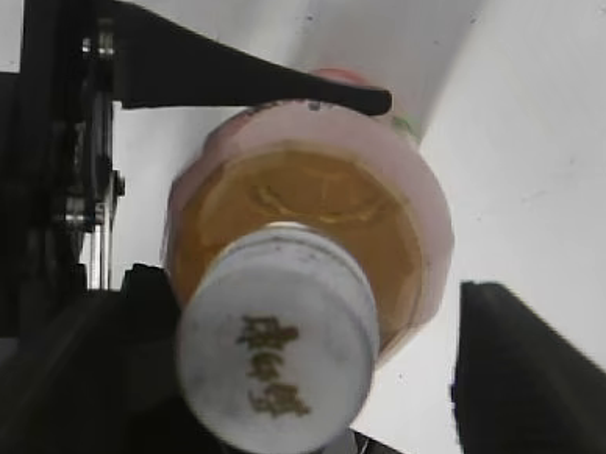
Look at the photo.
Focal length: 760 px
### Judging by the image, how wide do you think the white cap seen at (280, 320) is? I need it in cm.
2.9

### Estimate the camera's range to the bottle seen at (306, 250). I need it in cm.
11.5

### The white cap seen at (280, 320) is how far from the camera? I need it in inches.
4.3

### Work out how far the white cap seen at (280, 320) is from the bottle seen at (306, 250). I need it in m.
0.012

